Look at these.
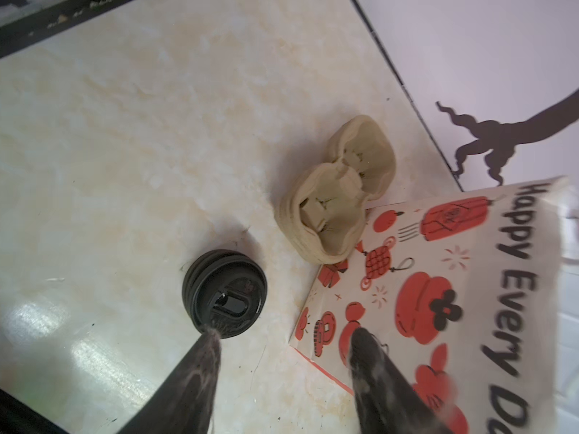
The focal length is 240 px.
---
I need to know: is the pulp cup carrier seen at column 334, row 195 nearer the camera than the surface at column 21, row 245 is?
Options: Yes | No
No
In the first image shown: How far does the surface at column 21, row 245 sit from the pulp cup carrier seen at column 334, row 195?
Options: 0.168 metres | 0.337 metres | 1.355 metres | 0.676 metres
0.337 metres
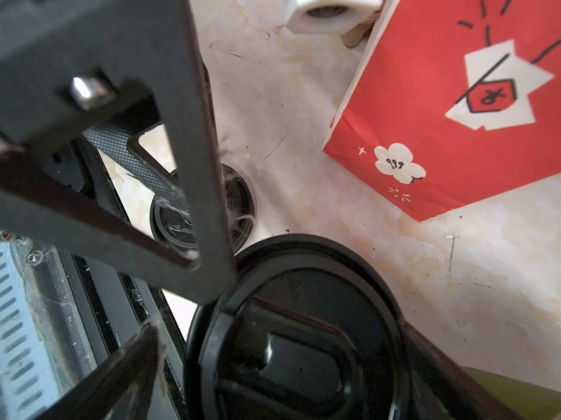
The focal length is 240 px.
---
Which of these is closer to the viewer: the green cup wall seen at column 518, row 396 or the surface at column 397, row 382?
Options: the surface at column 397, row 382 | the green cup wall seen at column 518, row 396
the surface at column 397, row 382
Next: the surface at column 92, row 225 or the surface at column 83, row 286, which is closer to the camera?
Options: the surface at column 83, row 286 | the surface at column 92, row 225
the surface at column 92, row 225
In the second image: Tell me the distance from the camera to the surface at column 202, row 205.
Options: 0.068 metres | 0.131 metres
0.068 metres
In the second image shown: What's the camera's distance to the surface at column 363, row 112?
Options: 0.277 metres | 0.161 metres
0.161 metres
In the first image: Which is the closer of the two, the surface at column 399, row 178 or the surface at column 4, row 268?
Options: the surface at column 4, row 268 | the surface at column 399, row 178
the surface at column 4, row 268
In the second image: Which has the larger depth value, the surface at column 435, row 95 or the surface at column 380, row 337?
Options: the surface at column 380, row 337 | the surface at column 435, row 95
the surface at column 435, row 95
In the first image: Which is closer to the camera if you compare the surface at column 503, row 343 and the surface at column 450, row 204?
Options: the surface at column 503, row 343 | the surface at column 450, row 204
the surface at column 503, row 343
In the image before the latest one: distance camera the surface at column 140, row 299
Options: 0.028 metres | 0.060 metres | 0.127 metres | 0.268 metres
0.268 metres
